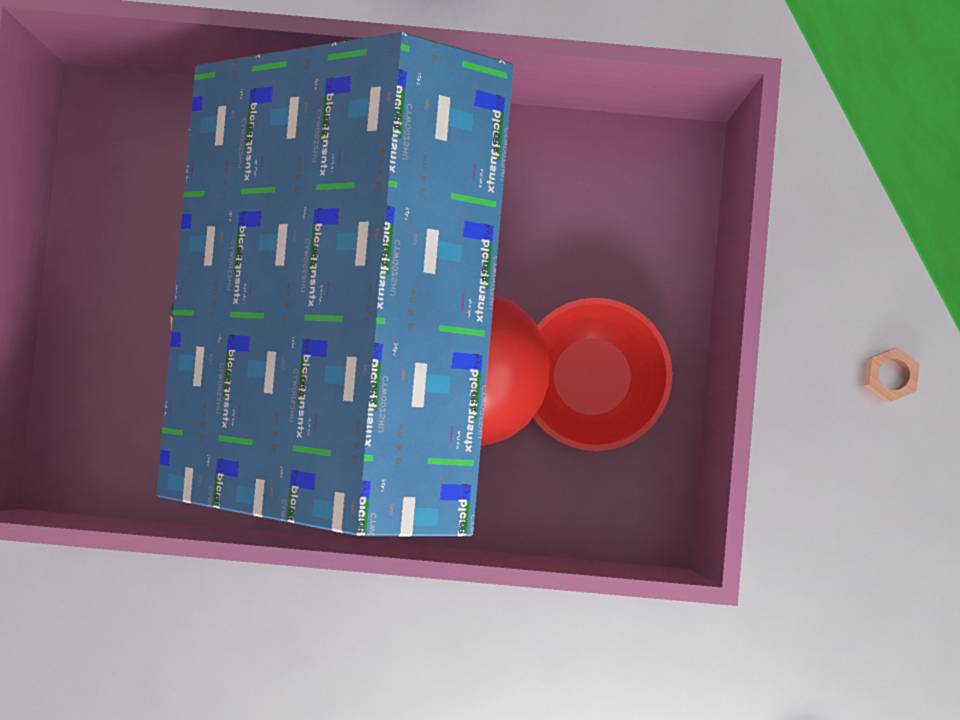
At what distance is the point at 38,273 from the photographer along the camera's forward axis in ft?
2.89

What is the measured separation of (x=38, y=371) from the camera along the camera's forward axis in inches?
34.93

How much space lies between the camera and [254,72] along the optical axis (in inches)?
29.13

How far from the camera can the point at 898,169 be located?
160.7 centimetres

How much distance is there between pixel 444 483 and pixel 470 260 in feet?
0.31

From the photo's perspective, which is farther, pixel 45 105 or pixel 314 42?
pixel 45 105

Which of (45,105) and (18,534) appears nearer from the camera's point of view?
(18,534)

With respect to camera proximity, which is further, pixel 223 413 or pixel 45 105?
pixel 45 105

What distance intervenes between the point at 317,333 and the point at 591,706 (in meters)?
0.30

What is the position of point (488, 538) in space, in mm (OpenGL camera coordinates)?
(5, -96, -883)

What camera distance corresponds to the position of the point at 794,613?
0.88m

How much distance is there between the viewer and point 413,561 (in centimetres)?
76.6

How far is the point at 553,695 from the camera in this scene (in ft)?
2.89

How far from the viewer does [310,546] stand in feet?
2.60

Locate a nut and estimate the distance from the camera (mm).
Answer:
(908, 372), 880 mm

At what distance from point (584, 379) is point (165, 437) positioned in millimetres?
235

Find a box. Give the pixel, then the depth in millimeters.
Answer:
[338,285], 683 millimeters

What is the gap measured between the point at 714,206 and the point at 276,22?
0.26 m

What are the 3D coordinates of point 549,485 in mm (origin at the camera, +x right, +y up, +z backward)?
(38, -68, -884)
